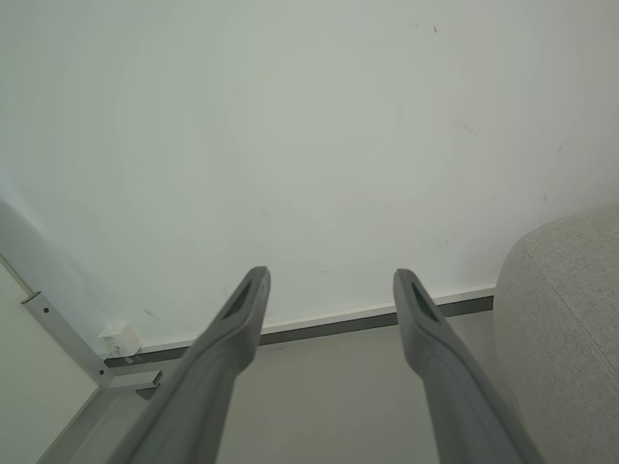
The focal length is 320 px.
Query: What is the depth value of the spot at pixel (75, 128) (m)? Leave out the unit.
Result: 0.725
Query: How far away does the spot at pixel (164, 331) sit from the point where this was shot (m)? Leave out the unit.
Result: 0.973
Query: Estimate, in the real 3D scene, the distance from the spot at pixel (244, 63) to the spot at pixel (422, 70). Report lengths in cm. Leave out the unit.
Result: 31.2
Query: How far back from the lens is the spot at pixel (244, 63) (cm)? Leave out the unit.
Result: 59.4
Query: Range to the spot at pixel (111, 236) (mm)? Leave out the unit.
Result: 842
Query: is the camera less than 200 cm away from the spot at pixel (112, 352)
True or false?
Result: True.
